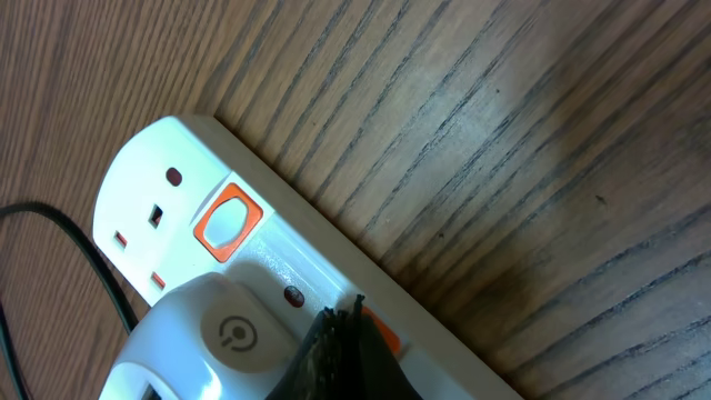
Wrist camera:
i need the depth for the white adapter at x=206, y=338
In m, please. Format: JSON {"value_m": 0.08}
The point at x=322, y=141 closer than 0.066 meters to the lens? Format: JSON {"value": false}
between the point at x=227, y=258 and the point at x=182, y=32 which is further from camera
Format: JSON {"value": "point at x=182, y=32"}
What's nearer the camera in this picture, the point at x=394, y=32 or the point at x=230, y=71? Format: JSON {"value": "point at x=394, y=32"}
